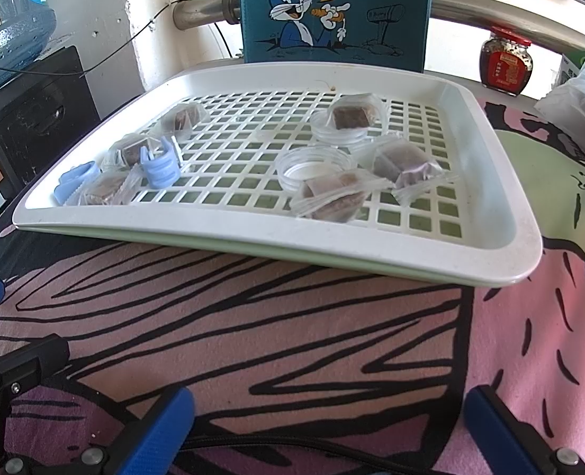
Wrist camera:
Q: Who's closer to the camera, point <463, 349> or point <457, 184>?
A: point <463, 349>
Q: Range to point <173, 317>?
A: roughly 13.5 centimeters
Q: Find the distance between point <457, 184> and point <407, 349>.
A: roughly 10.8 centimeters
Q: Order point <407, 349> and point <116, 69> by distance to the camera: which is closest?
A: point <407, 349>
Q: How far does the camera sit from point <352, 253>?
A: roughly 10.4 centimeters
Q: For this image, determine the depth of point <239, 405>.
A: roughly 10.4 centimeters
Q: Any idea how far point <116, 69> is from point <352, 253>?
A: roughly 54.3 centimeters
